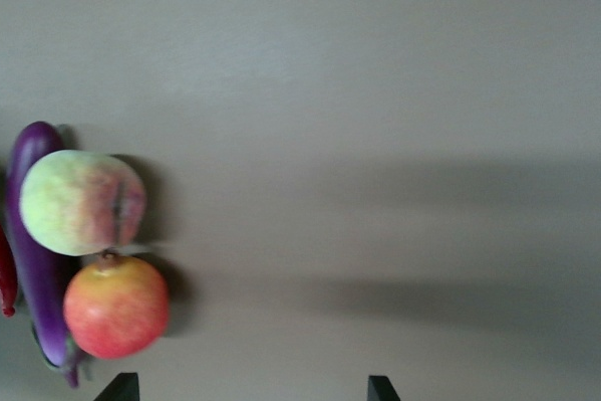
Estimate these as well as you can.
(1) Compared with the spot now at the image centre, does the peach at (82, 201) slip out of the picture later or earlier when the camera turns left?
Solution: later
(2) To group a napkin with the peach, which side of the photo, left or right, should it be placed on?
Solution: left
(3) In the unaltered camera image, is the eggplant to the right or left of the gripper?
Solution: left
(4) Which side, left or right, should the arm veer to avoid clipping the eggplant?
Solution: right
(5) In pixel coordinates where y counts downward from the top row, which of the eggplant or the peach has the smaller y value?
Solution: the peach
